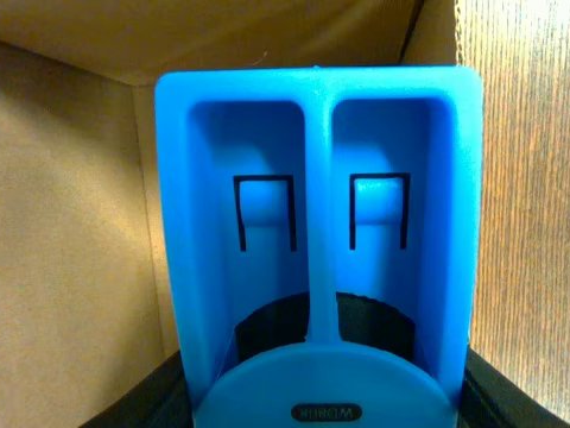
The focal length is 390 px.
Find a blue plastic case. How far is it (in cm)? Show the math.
Pixel: (320, 158)
Edges: (168, 247), (476, 247)
Size in the image = 476 - 168 = 308 px
True size ≈ 5.0 cm
Depth = focal length · true size / size in the image = 390 · 5.0 / 308 = 6.3 cm
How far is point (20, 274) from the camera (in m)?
0.124
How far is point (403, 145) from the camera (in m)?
0.069
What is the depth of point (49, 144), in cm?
13.6
